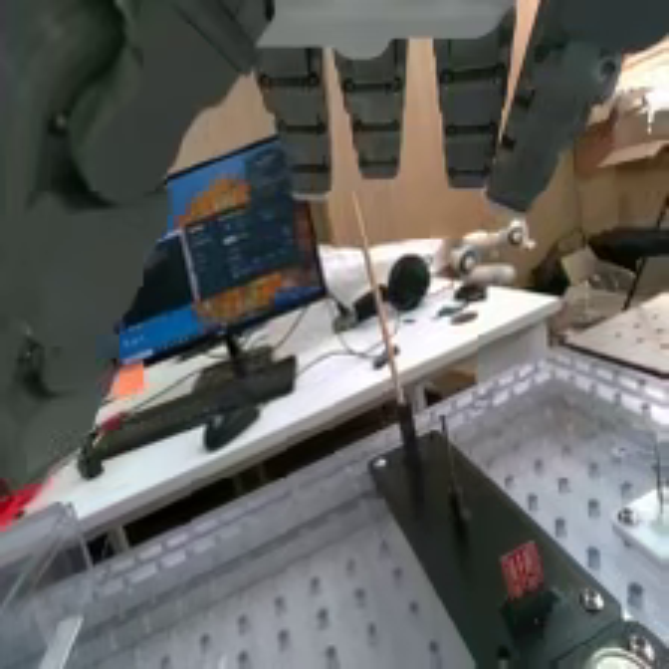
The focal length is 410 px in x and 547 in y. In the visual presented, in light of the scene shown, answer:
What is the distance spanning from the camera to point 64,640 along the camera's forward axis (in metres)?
0.296

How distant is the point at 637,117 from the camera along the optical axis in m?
2.567

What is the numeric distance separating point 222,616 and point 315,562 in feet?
0.219

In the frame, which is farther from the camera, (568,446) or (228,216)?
(228,216)

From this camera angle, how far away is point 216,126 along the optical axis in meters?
2.490

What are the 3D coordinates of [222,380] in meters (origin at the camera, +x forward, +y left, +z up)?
(0.961, 0.273, -0.085)

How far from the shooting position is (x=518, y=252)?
2971 millimetres

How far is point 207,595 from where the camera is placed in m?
0.294

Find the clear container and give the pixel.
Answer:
[46, 557]

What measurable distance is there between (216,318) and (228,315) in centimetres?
3.0

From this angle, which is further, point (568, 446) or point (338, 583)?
point (568, 446)

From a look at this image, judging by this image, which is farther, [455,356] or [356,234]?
[356,234]

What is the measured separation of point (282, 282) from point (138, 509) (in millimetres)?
511

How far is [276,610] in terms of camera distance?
262mm

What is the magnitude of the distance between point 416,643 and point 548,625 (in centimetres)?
6.5

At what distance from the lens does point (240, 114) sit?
2515 mm

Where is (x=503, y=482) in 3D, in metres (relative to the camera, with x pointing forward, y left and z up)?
(0.297, -0.120, -0.082)

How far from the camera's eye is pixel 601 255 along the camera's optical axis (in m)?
2.377
